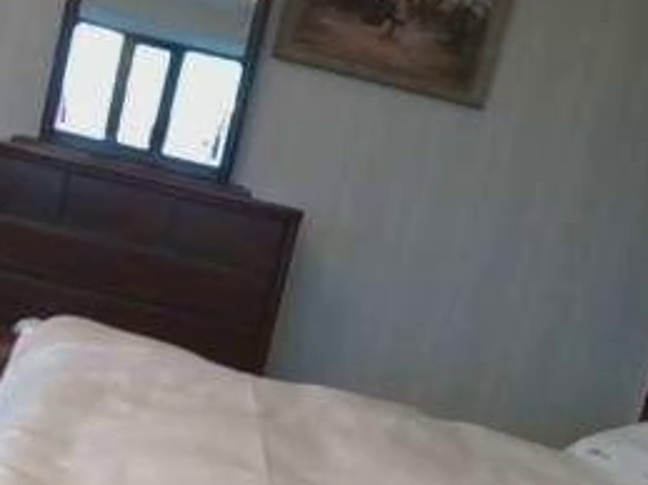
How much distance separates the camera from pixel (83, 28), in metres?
3.46 metres from the camera.
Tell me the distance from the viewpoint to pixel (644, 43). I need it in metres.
Maybe 3.83 metres.
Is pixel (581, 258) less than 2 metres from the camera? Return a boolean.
False
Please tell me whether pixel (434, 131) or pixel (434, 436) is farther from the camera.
Probably pixel (434, 131).
